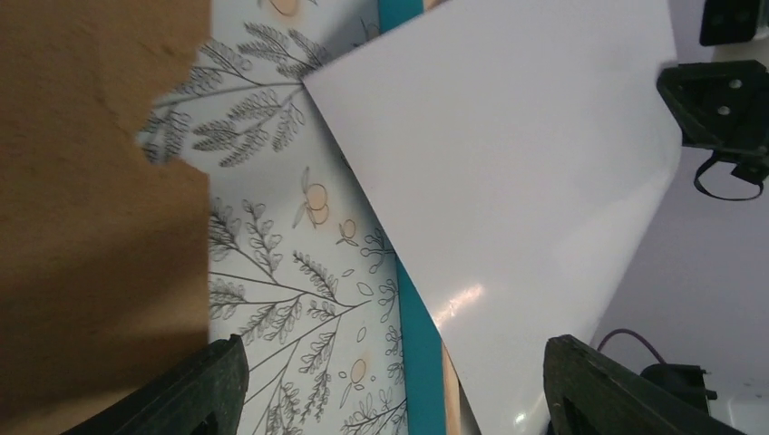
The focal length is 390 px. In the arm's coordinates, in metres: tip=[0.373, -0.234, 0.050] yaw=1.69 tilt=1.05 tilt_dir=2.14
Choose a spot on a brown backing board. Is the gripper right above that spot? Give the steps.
Brown backing board: at (105, 213)
Where the gripper would land: (280, 329)
Gap right in the picture ~ -0.046 m
Gap up in the picture ~ 0.037 m
Picture right, in the arm's axes = (cos(yaw), sin(yaw)) = (cos(1.69), sin(1.69)) = (-0.119, 0.993)
Picture up, in the arm's axes = (-sin(yaw), cos(yaw)) = (-0.993, -0.119)
Move = gap right * picture right + gap up * picture up = -0.046 * (-0.119, 0.993) + 0.037 * (-0.993, -0.119) = (-0.031, -0.050) m
Target = tip + move = (0.373, -0.234) + (-0.031, -0.050) = (0.342, -0.284) m
Distance to move = sqrt((-0.031)**2 + (-0.050)**2) = 0.059 m
Lined up (within 0.02 m)? 0.059 >= 0.02, so no
